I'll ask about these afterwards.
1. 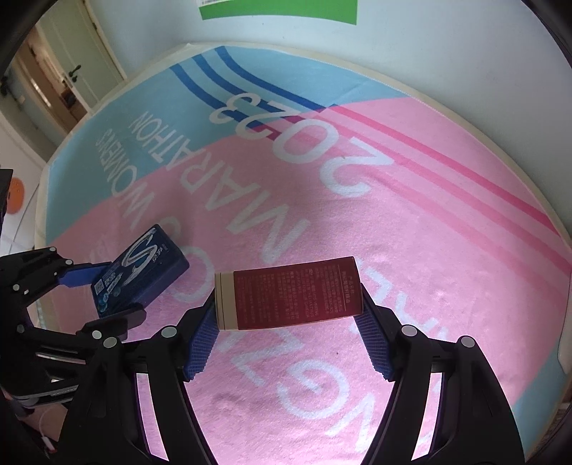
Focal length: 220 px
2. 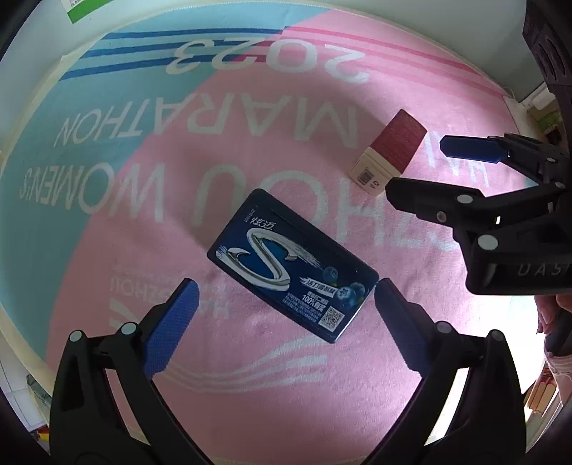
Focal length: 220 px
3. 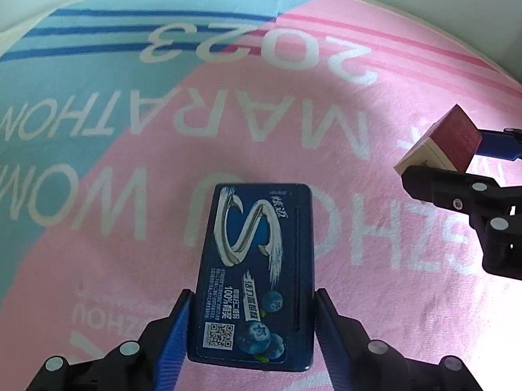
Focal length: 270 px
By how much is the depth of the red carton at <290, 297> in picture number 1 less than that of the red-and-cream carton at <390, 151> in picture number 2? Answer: 0.034 metres.
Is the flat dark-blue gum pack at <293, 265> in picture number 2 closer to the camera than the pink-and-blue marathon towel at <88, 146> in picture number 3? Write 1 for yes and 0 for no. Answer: 1
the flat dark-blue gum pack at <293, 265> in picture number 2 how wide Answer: 0.050 metres.
